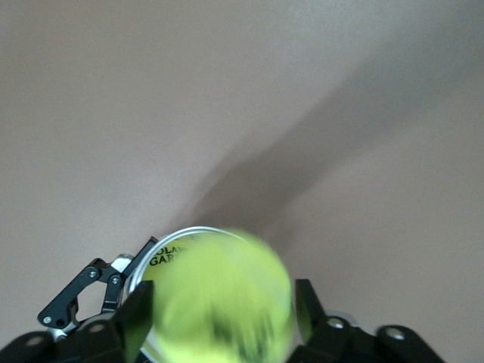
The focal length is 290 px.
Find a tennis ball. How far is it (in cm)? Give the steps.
Pixel: (222, 302)
Opposite edges: (154, 296), (291, 296)
Size in pixels = 291 - 154 = 137 px
True size ≈ 7.1 cm
Distance = focal length · true size / size in pixels = 290 · 7.1 / 137 = 15.0 cm
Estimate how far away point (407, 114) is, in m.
0.333
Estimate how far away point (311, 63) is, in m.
0.333
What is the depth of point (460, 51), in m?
0.308
